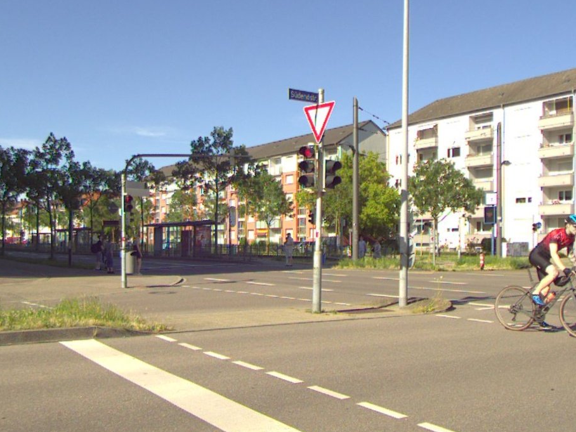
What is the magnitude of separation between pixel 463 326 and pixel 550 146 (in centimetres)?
5625

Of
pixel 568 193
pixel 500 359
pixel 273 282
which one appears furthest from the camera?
pixel 568 193

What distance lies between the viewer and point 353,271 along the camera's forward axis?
25600 millimetres

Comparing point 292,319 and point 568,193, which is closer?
point 292,319

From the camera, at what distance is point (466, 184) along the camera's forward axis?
5715 cm

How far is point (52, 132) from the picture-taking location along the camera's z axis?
3631 centimetres

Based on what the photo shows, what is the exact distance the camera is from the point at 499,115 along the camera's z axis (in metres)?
66.6

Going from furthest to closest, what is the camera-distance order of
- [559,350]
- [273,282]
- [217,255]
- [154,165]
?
[154,165] → [217,255] → [273,282] → [559,350]

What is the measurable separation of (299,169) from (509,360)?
18.7ft

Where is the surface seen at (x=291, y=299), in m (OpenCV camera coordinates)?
(0.05, 1.86, 14.40)

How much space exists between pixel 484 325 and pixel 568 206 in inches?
2172

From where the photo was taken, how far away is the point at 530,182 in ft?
209

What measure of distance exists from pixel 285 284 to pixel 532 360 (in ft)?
37.9

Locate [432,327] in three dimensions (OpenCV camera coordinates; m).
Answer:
(2.28, 1.72, 10.22)

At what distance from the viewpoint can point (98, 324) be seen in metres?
8.58

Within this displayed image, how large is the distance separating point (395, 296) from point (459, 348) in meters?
5.56

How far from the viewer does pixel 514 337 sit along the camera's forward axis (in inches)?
366

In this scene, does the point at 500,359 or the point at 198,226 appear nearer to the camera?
the point at 500,359

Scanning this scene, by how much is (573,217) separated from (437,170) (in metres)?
14.1

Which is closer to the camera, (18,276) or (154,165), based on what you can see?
(18,276)

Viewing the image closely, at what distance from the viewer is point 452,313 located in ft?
39.1

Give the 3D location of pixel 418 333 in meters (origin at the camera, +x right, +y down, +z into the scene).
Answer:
(1.89, 1.67, 9.41)

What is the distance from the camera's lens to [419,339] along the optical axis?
345 inches
